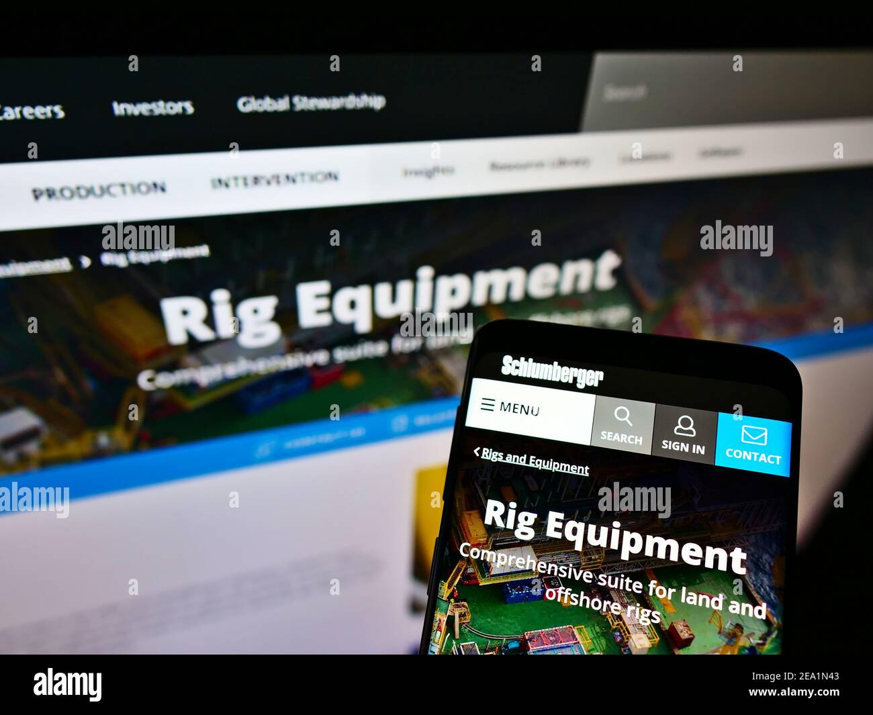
Q: Not the pixel distance, the real one: how far is the smartphone near (x=617, y=496) from the spot at pixel (x=362, y=411)?
A: Around 95 millimeters
Q: dist the spot at pixel (x=834, y=95) to the spot at pixel (x=412, y=119)?
A: Around 121 millimeters
Q: Okay, the spot at pixel (x=834, y=95) versus the smartphone near (x=617, y=496): which one's closer to the camera?
A: The smartphone near (x=617, y=496)
Q: Report the depth value at the spot at pixel (x=412, y=119).
A: Around 265 millimeters
Q: I'd like the distance from the camera to the spot at pixel (x=362, y=411).
A: Around 295 millimeters
